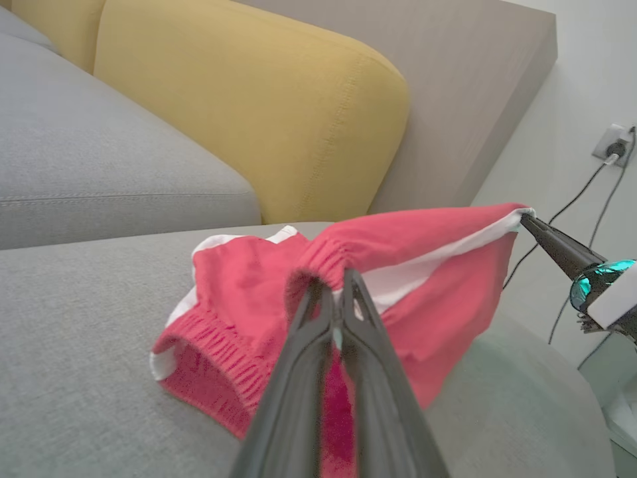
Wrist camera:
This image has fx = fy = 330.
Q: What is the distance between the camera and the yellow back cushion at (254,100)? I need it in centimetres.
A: Approximately 74 centimetres.
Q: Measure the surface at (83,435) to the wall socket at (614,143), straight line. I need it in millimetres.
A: Approximately 1154 millimetres.
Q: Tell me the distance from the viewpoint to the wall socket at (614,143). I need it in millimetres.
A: Approximately 800 millimetres.
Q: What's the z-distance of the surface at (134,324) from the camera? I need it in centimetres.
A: Approximately 21 centimetres.
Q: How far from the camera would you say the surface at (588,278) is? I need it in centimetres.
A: Approximately 27 centimetres.
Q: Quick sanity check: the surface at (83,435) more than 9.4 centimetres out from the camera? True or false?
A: True.
